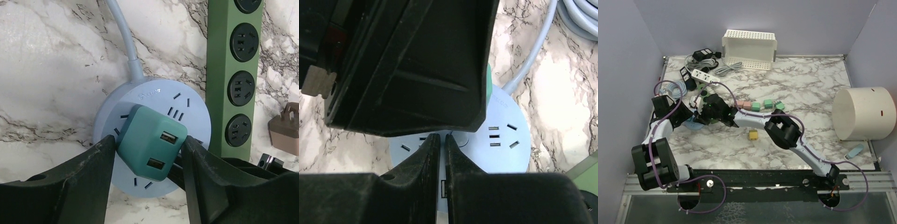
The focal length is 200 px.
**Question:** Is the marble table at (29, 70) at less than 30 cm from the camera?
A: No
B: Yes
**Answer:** B

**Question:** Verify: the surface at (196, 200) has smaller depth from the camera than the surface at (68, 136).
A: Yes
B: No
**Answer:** A

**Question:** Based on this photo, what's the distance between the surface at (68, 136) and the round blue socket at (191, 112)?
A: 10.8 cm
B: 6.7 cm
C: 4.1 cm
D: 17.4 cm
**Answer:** A

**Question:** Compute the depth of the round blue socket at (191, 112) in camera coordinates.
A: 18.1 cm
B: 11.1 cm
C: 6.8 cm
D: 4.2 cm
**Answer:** A

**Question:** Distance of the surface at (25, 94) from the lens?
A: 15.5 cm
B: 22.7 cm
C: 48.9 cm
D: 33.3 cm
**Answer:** A

